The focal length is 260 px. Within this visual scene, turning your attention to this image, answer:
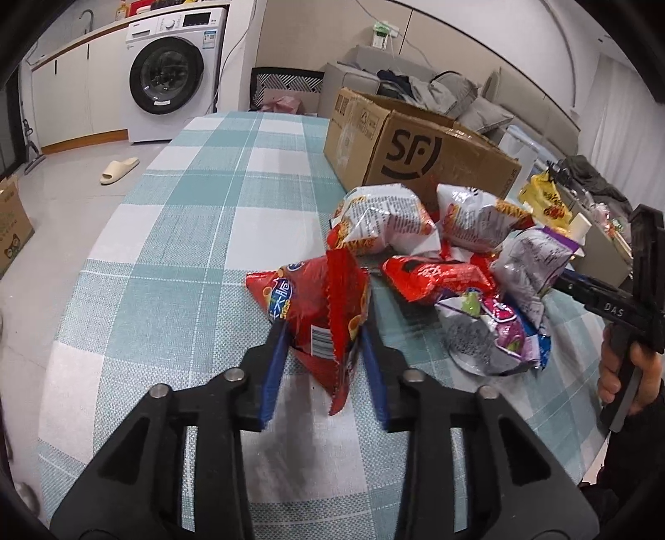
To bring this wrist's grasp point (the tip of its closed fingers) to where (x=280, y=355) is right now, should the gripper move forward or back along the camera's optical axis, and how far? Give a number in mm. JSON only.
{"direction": "back", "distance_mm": 31}

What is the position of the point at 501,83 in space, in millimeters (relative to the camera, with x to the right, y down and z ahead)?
(1760, -1767, 1634)

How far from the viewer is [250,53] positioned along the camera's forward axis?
134.9 centimetres

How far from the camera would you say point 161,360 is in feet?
0.459

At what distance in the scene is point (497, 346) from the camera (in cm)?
13.0

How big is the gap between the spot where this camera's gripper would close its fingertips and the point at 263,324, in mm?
69

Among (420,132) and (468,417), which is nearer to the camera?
(468,417)

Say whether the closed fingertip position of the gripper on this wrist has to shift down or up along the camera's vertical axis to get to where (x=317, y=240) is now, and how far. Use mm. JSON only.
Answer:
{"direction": "up", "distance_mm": 55}

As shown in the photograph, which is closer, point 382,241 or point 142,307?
point 142,307

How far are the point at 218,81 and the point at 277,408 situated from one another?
1885 millimetres

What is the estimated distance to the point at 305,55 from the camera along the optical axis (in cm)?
162.3

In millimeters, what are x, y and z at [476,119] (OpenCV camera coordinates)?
(1217, -1129, 1560)

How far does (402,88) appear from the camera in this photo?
1431 mm

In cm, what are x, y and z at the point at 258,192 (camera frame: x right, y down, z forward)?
(-8.1, -8.2, 29.6)

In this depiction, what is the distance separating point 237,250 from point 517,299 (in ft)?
0.901

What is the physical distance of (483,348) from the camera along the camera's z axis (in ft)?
0.540

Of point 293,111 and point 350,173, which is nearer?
point 350,173

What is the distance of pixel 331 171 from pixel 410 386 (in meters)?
0.350

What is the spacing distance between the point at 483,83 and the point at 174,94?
2.740 m

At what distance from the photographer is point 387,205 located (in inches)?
8.61

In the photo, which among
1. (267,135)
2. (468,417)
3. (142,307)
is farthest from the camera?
(267,135)

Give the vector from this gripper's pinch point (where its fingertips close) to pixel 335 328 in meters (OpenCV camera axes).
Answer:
(0.005, -0.003, -0.016)

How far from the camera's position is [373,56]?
1561 mm

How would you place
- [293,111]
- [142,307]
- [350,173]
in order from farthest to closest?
[293,111]
[350,173]
[142,307]

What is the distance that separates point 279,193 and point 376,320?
7.54 inches

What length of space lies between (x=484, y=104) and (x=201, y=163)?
223.7 cm

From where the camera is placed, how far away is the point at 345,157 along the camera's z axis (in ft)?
1.051
